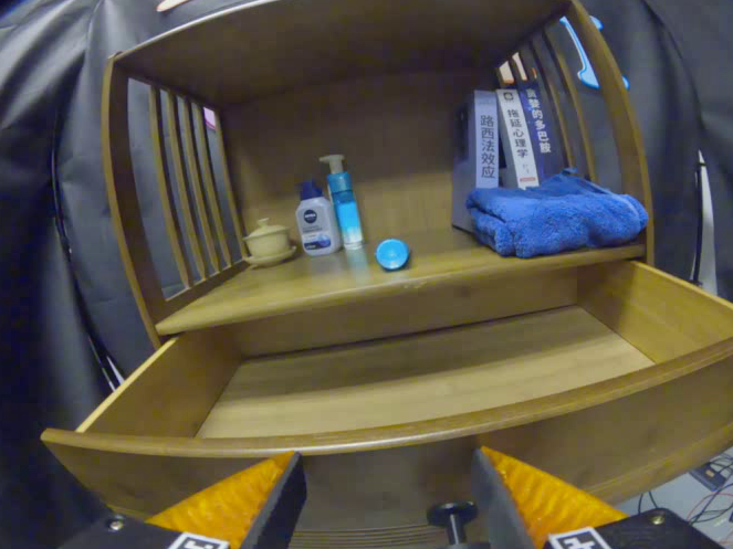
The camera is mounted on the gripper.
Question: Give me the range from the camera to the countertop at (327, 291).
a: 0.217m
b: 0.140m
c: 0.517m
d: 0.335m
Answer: d

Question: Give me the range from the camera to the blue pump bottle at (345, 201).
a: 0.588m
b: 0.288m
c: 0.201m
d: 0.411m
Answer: a

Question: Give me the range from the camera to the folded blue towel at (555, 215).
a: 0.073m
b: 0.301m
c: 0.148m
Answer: b

